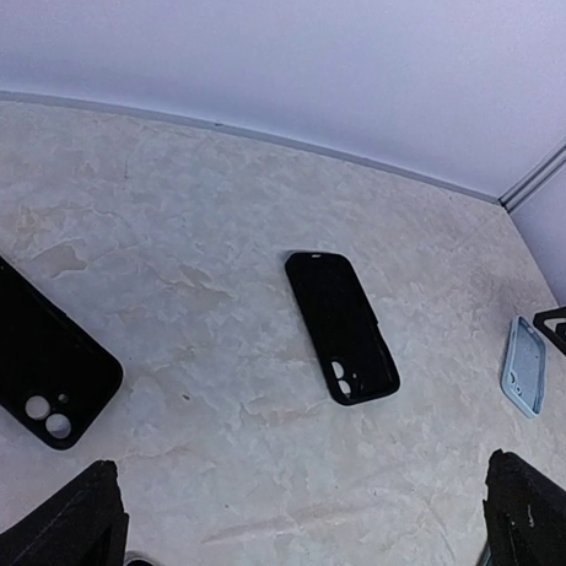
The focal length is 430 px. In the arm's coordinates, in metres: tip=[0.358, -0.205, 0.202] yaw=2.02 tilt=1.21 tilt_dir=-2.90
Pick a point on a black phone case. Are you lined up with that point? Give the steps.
Black phone case: at (339, 317)
Where the gripper would land, going straight down: (151, 532)
Gap right in the image ≈ 0.144 m
Gap up in the image ≈ 0.204 m
Image right, in the arm's axes = (cos(yaw), sin(yaw)) = (cos(2.02), sin(2.02)) = (-0.434, 0.901)
Image up, in the arm's axes = (-sin(yaw), cos(yaw)) = (-0.901, -0.434)
Move = gap right × image right + gap up × image up = 0.144 × (-0.434, 0.901) + 0.204 × (-0.901, -0.434) = (-0.246, 0.041) m
Target = tip + move = (0.358, -0.205) + (-0.246, 0.041) = (0.112, -0.164) m
Distance to move = √((-0.246)² + 0.041²) = 0.249 m
Lined up (within 0.02 m)? 0.249 ≥ 0.02, so no
